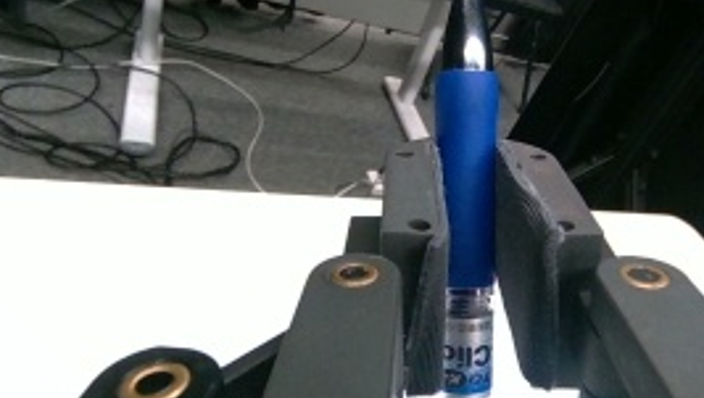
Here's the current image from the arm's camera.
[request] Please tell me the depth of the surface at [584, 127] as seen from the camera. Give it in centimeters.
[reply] roughly 130.3 cm
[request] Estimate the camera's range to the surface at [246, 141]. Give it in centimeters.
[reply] roughly 145.7 cm
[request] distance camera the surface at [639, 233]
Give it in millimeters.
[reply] roughly 476 mm
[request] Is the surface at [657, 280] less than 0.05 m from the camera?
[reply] no
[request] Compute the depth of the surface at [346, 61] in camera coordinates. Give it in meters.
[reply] roughly 1.925 m
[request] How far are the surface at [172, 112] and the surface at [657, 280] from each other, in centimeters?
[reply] roughly 148.3 cm
